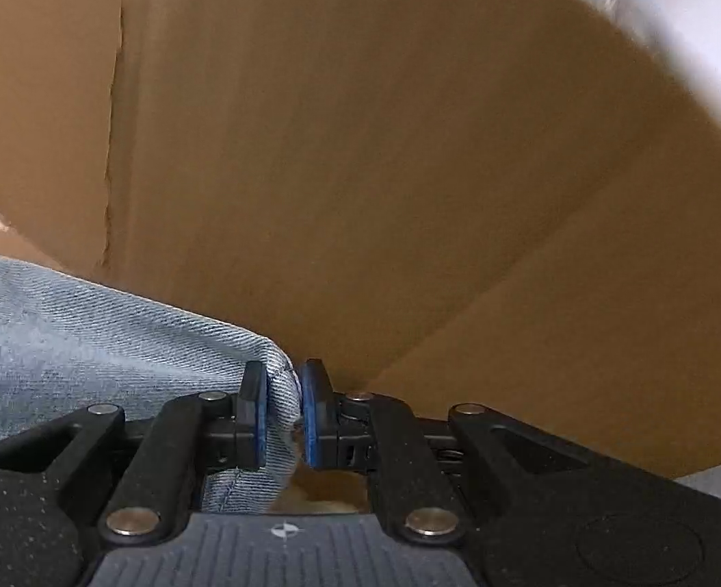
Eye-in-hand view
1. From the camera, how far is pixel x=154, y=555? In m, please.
0.050 m
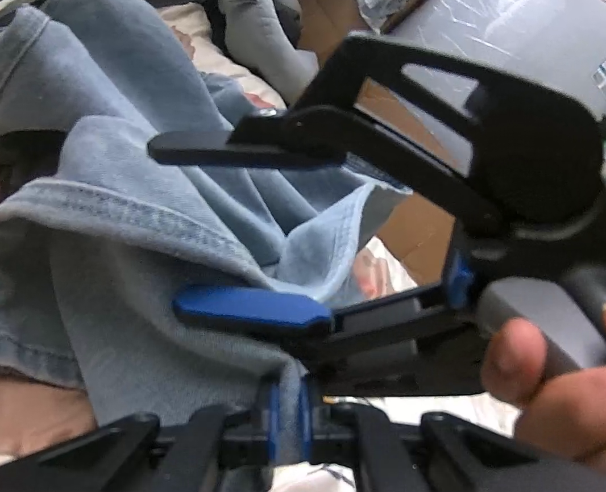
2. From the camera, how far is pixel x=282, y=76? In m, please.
0.593 m
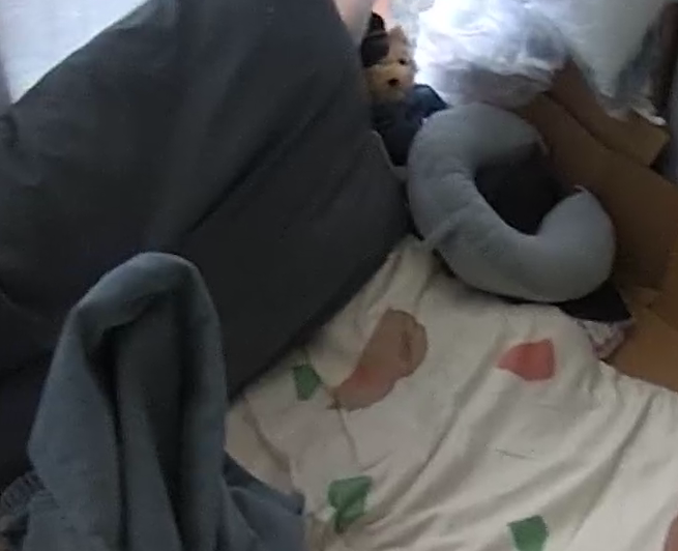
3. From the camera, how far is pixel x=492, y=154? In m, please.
0.804 m
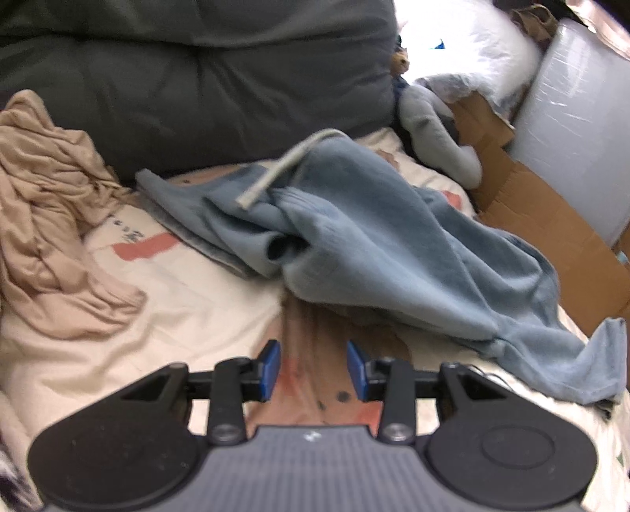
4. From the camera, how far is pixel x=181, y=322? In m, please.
0.209 m
